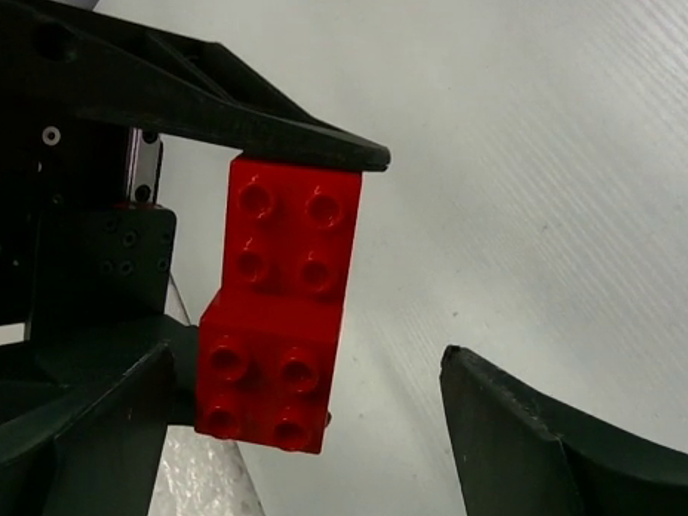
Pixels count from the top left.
**Question:** Nearer to camera: the spot at pixel (436, 429), or the spot at pixel (495, 495)?
(A) the spot at pixel (436, 429)
(B) the spot at pixel (495, 495)
**Answer:** (B) the spot at pixel (495, 495)

**Question:** By what amount is the spot at pixel (487, 278) deeper than the spot at pixel (143, 464)?
(A) 17 inches
(B) 8 inches
**Answer:** (B) 8 inches

**Question:** Is it the case that the spot at pixel (325, 356) is closer to the camera than the spot at pixel (534, 123)?
(A) No
(B) Yes
**Answer:** (B) Yes

**Question:** So how far away from us is the spot at pixel (451, 34) in this picture?
(A) 8 inches
(B) 14 inches
(C) 26 inches
(D) 5 inches
**Answer:** (B) 14 inches

**Question:** Work out how far the spot at pixel (451, 34) is from the spot at pixel (143, 464).
(A) 13 inches
(B) 8 inches
**Answer:** (A) 13 inches

**Question:** Distance of the spot at pixel (325, 356) relative to the spot at pixel (534, 123)?
(A) 10 inches
(B) 7 inches
(C) 14 inches
**Answer:** (A) 10 inches

